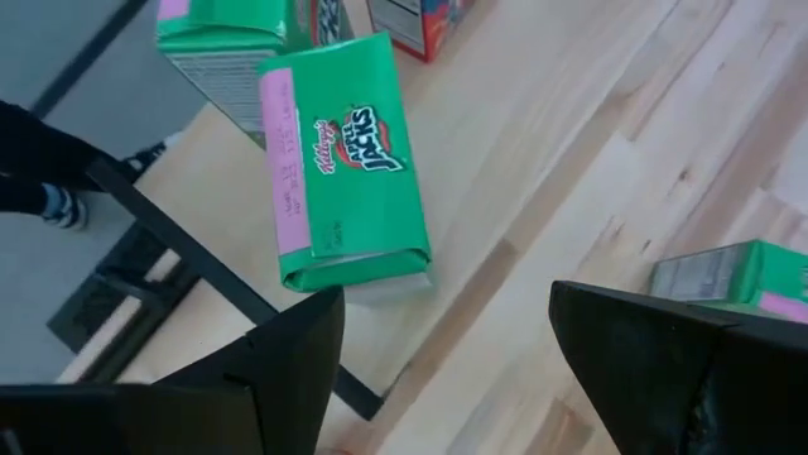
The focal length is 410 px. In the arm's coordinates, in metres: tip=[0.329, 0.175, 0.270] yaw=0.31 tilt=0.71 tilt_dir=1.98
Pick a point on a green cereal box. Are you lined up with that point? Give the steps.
Green cereal box: pixel (337, 133)
Where the gripper would land if lowered vertically: (445, 359)
Gap right in the image: about -0.031 m
Gap up in the image: about 0.051 m
Image right, in the arm's axes = (cos(yaw), sin(yaw)) = (cos(0.31), sin(0.31)) = (0.952, 0.305)
Image up, in the arm's axes = (-sin(yaw), cos(yaw)) = (-0.305, 0.952)
Move = gap right * image right + gap up * image up = -0.031 * (0.952, 0.305) + 0.051 * (-0.305, 0.952) = (-0.045, 0.039) m
Goal = tip + move = (0.329, 0.175) + (-0.045, 0.039) = (0.284, 0.214) m
Distance to move = sqrt((-0.045)^2 + 0.039^2) = 0.060 m
Lined up (within 0.02 m)? 0.060 >= 0.02, so no
